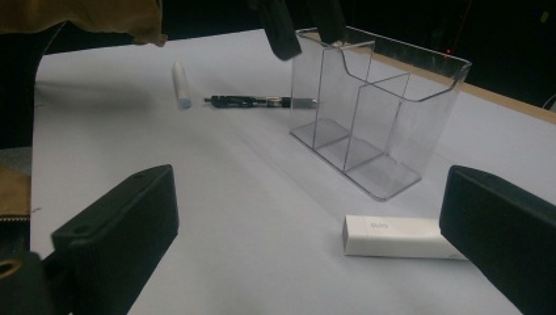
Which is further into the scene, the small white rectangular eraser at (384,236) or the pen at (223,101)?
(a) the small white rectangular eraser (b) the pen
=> b
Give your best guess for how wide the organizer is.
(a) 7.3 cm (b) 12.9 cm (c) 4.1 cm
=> b
